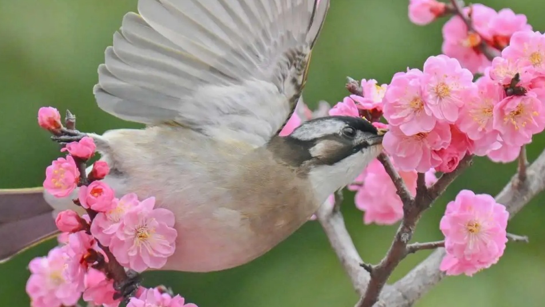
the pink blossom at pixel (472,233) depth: 20.6 inches
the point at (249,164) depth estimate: 22.5 inches
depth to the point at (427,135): 19.9 inches
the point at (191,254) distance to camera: 21.5 inches
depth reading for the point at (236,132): 23.1 inches
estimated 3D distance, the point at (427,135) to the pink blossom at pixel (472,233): 1.7 inches
